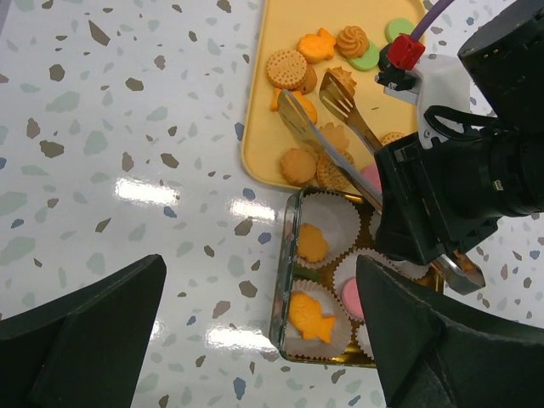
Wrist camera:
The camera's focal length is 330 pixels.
### How far is the fingertip position from the yellow tray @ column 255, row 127?
0.258 metres.

### Quick check: fingertips to the fish cookie, along the approach axis, how far?
0.062 metres.

### What direction, left or right, puts the gripper in line with the fish cookie?
Right.

### Left/right offset of the cookies with respect to the end effector?
Right 0.022 metres.

### What is the remaining forward travel for the fingers to reach the cookies?
0.292 metres.

